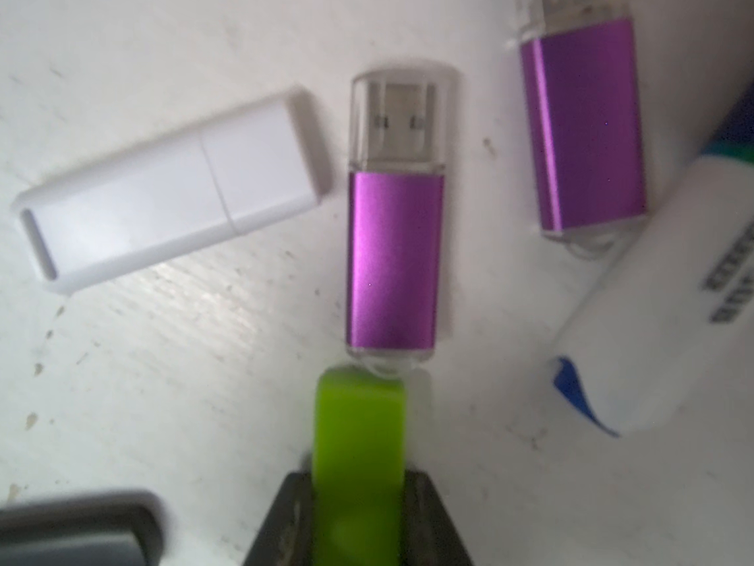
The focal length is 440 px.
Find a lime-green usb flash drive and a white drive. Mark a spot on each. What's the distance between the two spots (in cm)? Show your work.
Lime-green usb flash drive: pixel (358, 433), depth ~ 8.4 cm
White drive: pixel (170, 201), depth ~ 7.9 cm
Difference across the image ~ 5.3 cm
Depth difference = 8.4 - 7.9 = 0.5 cm
Total distance = sqrt(difference across the image**2 + depth difference**2) = sqrt(5.3**2 + 0.5**2) = 5.3 cm
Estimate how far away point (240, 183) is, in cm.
7.8
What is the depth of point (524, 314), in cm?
9.1
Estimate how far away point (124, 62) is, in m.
0.084
